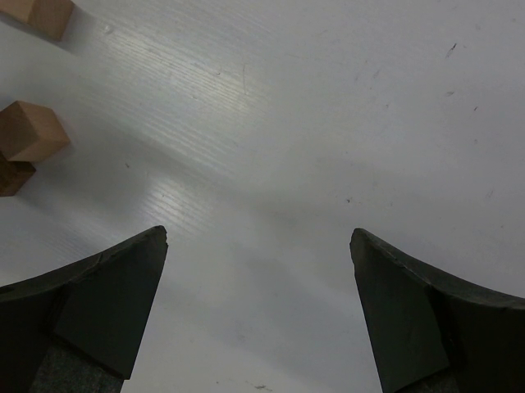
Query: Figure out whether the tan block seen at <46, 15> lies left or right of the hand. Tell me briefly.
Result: left
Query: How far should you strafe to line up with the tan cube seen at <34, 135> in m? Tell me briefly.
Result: Best guess: 0.15 m left.
